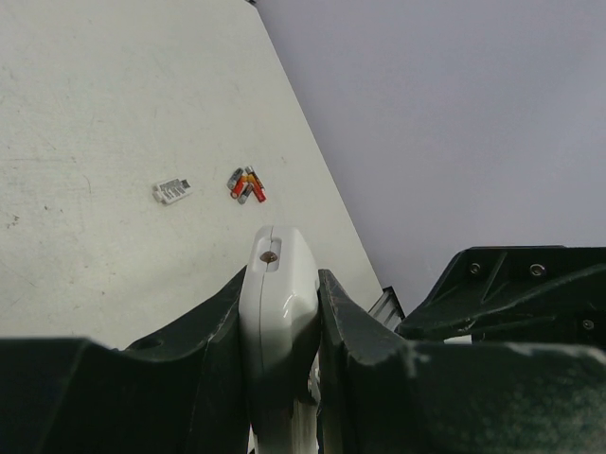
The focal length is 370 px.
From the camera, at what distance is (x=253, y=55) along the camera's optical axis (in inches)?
28.38

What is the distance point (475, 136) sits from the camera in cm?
70.5

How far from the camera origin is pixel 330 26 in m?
0.799

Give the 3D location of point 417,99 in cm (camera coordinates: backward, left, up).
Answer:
(-74.3, -23.3, 26.4)

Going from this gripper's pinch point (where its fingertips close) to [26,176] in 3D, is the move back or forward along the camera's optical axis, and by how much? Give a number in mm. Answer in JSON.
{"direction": "forward", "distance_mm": 136}

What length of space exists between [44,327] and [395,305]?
701 millimetres

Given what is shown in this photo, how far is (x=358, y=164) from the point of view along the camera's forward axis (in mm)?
819

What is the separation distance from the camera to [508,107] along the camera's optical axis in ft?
2.205

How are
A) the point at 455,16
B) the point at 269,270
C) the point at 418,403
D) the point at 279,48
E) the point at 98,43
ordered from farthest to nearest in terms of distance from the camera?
1. the point at 279,48
2. the point at 455,16
3. the point at 98,43
4. the point at 269,270
5. the point at 418,403

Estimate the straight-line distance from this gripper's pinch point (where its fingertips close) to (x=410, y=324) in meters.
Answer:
0.058

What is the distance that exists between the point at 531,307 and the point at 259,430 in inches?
4.91

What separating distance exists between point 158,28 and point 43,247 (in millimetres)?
364

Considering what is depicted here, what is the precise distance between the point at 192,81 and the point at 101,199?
260 mm

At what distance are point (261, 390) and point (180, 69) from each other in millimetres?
508

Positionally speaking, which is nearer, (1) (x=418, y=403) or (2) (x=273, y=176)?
(1) (x=418, y=403)

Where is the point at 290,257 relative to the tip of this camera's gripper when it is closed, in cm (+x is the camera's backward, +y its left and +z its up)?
(4.0, -0.2, 0.9)

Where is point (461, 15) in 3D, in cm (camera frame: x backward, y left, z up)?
(-68.3, -29.8, 40.1)

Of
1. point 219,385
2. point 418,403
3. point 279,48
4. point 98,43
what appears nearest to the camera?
point 418,403

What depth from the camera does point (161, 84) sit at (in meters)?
0.461

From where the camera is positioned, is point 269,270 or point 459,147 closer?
point 269,270

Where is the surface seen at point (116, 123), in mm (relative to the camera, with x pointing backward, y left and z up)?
(-379, 189, 111)

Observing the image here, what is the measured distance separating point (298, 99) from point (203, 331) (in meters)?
0.845

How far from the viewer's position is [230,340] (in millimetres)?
86

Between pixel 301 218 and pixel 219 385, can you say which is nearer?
pixel 219 385

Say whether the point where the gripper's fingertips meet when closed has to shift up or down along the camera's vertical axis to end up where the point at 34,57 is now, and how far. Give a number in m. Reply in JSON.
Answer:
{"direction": "up", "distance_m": 0.173}

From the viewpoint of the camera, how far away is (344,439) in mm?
65

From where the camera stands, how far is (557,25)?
0.620m
